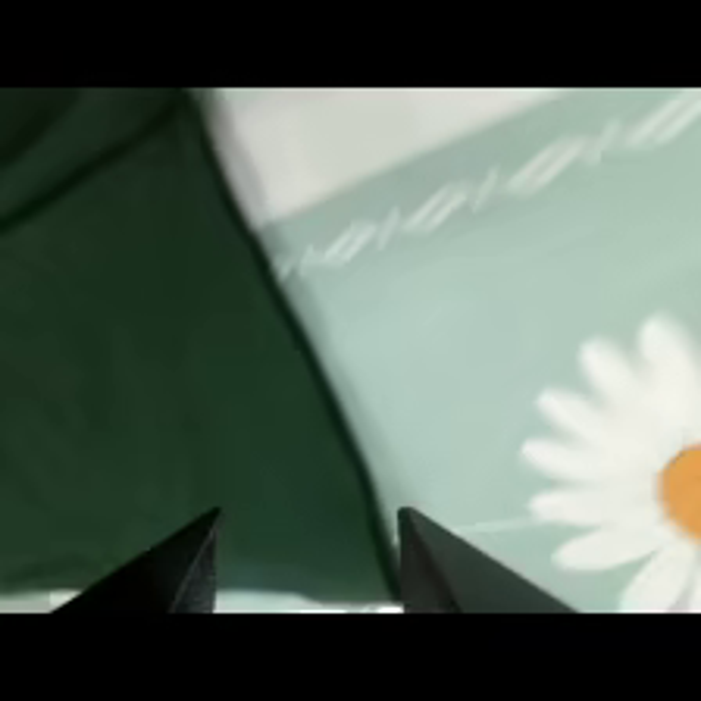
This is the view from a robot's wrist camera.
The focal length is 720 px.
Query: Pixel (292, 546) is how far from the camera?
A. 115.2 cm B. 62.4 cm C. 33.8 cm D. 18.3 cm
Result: C.
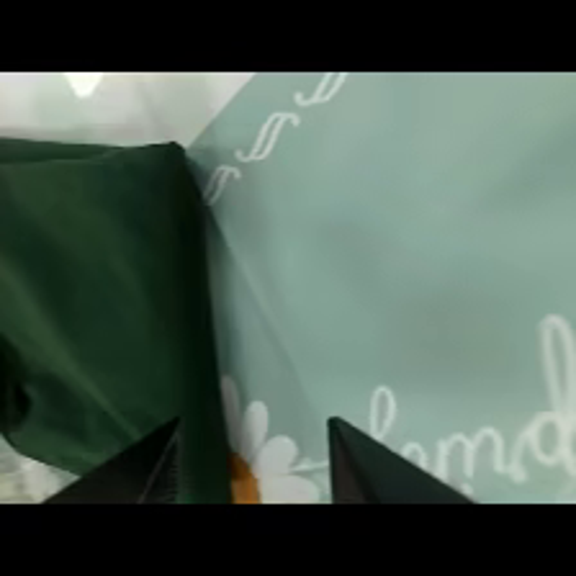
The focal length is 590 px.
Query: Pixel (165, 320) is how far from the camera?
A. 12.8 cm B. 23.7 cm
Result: B.
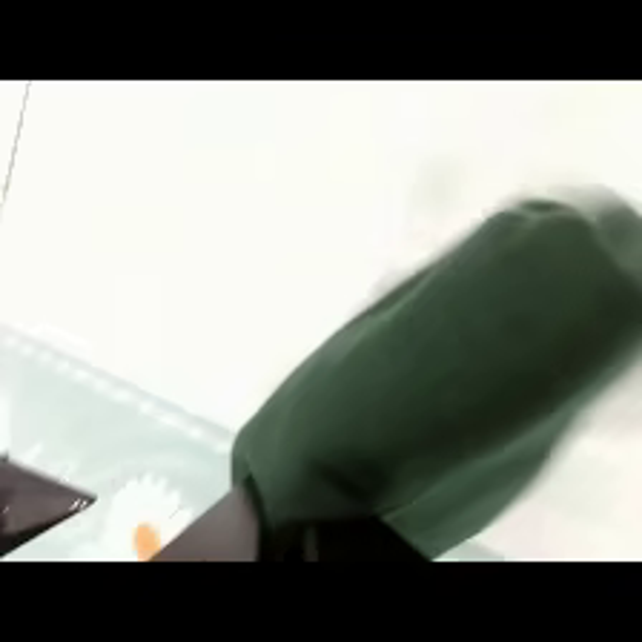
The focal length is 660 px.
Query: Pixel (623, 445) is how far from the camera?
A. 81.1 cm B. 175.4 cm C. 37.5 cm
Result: C.
